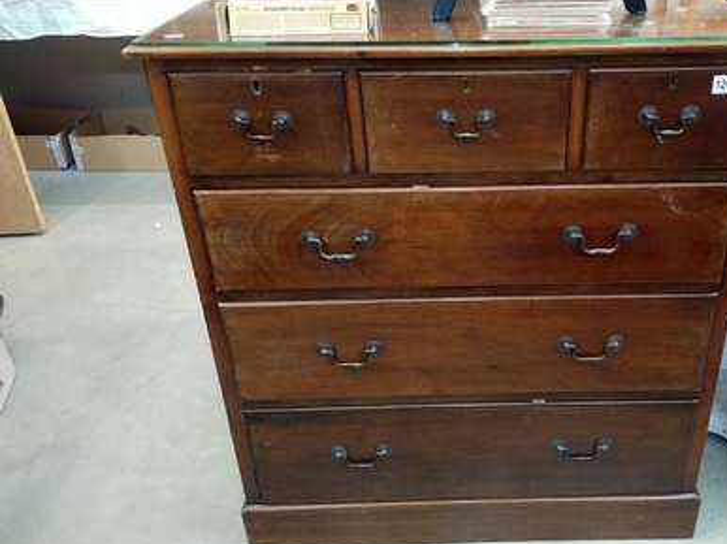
Relative to the camera, the chest of drawers seen at (466, 262) sits at a depth of 6ft.
Weighing the deep bottom drawer seen at (471, 450) against the drawer front seen at (468, 238) for camera distance, the nearer is the drawer front.
Measured in 3D, the distance from point (426, 81) to the chest of drawers seen at (466, 262) is 1ft.
The depth of point (302, 128) is 5ft.
Point (426, 81) has a depth from the camera of 5ft.
Along the camera's viewing axis, the table top seen at (466, 31) is 5ft out.
Straight-line distance, the drawer front seen at (468, 238) to the table top seen at (466, 31): 1ft.
Point (475, 317) sits 6ft from the camera.
